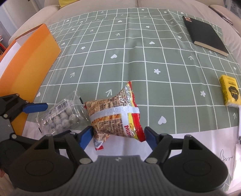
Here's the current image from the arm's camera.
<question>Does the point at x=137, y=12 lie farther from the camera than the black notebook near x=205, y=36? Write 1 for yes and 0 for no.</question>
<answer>1</answer>
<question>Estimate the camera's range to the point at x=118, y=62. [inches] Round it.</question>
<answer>9 in</answer>
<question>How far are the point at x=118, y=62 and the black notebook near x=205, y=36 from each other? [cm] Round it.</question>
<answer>31 cm</answer>
